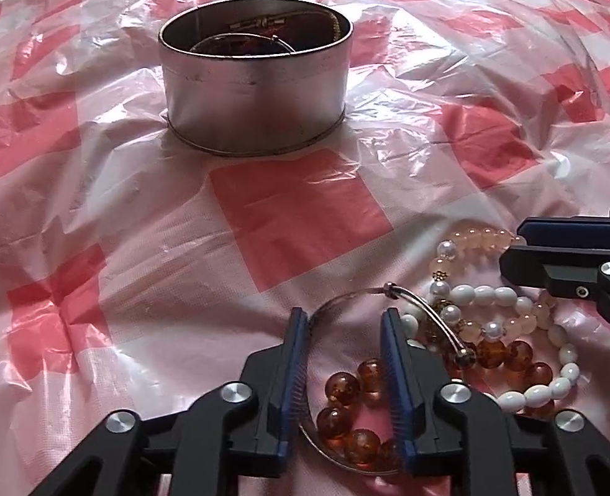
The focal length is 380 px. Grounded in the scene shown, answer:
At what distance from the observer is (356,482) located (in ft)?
0.336

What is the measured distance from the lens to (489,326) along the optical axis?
128mm

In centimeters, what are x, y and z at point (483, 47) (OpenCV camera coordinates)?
(12.5, -14.2, 22.4)

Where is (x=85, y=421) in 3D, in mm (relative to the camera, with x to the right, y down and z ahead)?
(-72, 57, 100)

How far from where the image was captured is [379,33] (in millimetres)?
239

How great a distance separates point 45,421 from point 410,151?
0.605ft

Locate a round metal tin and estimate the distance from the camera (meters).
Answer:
[254, 98], 0.151 meters

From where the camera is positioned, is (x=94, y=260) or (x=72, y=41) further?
(x=72, y=41)

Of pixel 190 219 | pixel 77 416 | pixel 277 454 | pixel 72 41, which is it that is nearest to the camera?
pixel 277 454

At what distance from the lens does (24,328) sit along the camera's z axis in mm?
123

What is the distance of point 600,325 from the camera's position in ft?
0.404

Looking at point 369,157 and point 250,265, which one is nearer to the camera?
point 250,265

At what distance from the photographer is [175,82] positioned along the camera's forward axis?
0.157m

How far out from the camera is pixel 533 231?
13.9cm

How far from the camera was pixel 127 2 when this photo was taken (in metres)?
0.236

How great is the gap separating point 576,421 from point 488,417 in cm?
2.1

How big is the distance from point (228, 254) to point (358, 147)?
0.076 m

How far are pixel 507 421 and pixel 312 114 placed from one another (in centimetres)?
14.7

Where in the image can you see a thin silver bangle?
(343, 300)
